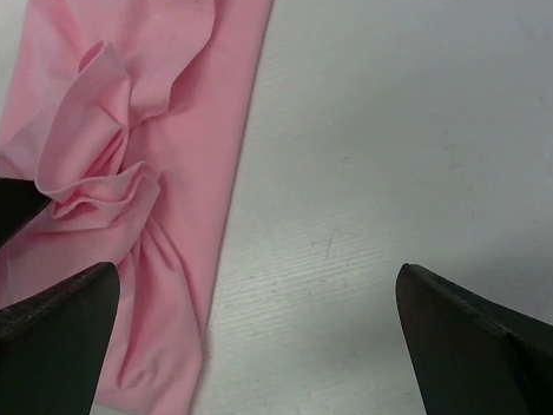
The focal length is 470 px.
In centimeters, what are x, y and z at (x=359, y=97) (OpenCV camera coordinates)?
(5.7, -7.6, 32.4)

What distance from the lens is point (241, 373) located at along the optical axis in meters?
0.312

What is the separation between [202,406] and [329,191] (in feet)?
0.559

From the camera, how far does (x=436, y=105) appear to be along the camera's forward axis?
0.311 meters

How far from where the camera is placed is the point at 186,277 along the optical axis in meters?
0.331

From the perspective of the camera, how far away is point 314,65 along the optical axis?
0.335 metres

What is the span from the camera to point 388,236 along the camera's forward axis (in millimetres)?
305

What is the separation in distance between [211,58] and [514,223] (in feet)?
0.789

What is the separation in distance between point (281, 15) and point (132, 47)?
12.3 cm

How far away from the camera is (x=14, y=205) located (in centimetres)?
26.9

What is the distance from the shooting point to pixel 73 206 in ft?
0.979

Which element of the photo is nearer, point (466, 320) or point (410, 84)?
point (466, 320)

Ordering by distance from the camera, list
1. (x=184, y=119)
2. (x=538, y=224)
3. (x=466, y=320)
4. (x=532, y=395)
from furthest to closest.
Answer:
(x=184, y=119) > (x=538, y=224) > (x=466, y=320) > (x=532, y=395)

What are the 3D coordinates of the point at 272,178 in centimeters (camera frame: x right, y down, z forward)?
(-0.3, -2.0, 32.8)

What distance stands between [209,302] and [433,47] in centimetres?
23.3

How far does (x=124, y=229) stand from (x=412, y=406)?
0.718ft

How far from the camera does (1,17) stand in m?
0.411

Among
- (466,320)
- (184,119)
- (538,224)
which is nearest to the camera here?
(466,320)

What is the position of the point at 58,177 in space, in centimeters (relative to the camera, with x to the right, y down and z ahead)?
(-14.0, -1.9, 29.1)

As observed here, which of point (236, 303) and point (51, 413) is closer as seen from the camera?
point (51, 413)

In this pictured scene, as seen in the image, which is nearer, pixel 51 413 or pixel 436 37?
pixel 51 413

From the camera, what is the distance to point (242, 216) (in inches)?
12.95
